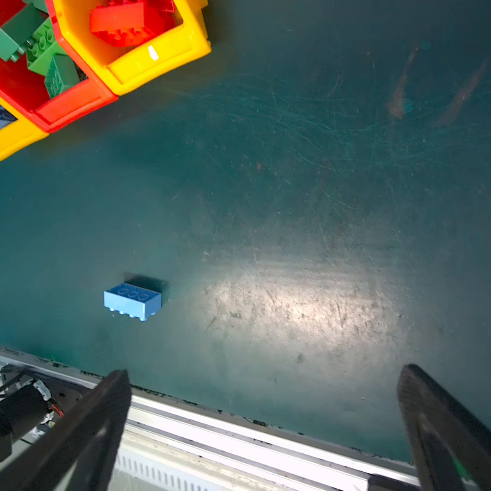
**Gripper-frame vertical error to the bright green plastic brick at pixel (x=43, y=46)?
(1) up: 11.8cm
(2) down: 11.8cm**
1

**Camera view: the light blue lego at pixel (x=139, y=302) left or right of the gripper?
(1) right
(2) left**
2

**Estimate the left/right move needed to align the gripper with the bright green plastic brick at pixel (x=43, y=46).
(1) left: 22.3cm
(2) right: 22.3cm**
1

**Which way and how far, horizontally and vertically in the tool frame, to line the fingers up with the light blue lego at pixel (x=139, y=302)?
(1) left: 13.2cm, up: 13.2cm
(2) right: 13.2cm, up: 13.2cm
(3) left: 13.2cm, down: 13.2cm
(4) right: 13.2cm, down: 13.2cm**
3

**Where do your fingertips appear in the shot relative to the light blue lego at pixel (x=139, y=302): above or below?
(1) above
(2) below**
2

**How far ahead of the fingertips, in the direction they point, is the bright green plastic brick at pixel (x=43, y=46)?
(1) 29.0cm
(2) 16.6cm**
1

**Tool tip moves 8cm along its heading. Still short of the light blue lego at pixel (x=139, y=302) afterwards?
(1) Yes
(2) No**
1

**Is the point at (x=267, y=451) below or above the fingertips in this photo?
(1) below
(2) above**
1

